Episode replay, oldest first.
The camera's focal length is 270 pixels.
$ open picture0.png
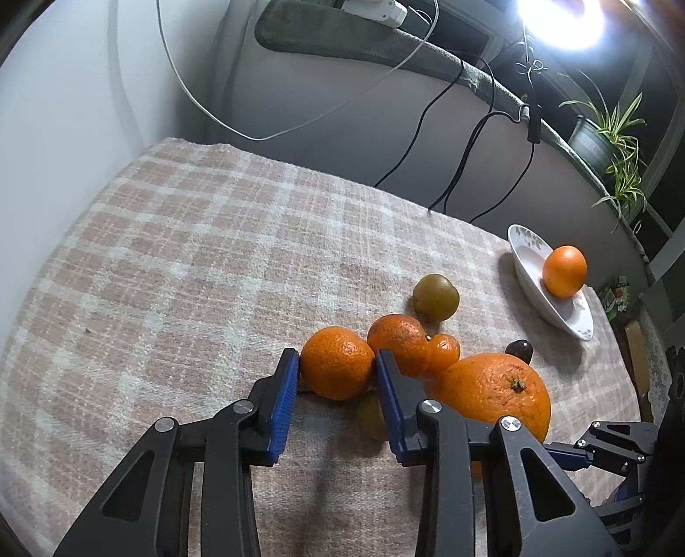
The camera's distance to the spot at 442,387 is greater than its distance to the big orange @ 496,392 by 2.2 centimeters.
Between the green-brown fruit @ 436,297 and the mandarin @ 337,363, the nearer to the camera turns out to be the mandarin.
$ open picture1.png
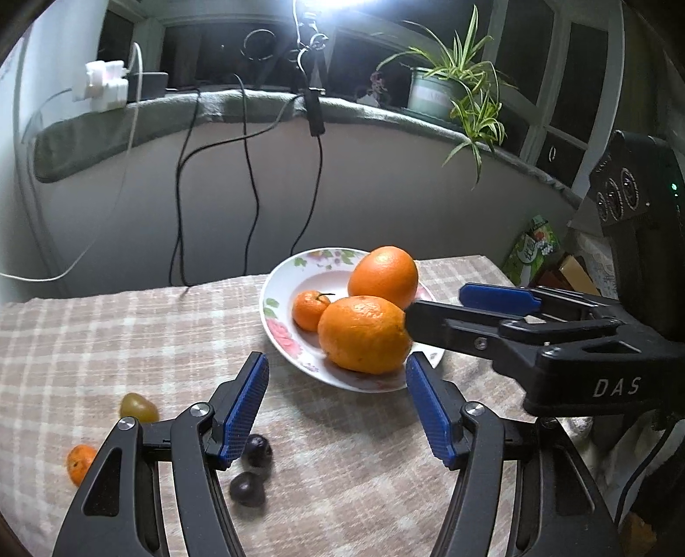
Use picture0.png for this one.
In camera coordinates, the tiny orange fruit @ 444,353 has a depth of 14.6 centimeters.
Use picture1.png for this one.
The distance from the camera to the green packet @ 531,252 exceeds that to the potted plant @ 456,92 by 28.2 centimeters.
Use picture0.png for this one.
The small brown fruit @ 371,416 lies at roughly 11.2 centimeters from the camera.
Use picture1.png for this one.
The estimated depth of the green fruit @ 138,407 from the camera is 13.1 centimeters.
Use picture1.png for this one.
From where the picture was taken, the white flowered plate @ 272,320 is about 21.9 centimeters away.
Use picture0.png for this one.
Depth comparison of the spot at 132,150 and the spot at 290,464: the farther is the spot at 132,150.
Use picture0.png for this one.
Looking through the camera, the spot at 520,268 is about 23.7 centimeters away.
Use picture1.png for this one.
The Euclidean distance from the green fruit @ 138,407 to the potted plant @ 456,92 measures 63.3 centimeters.
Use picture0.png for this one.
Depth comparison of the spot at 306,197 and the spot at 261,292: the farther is the spot at 306,197.
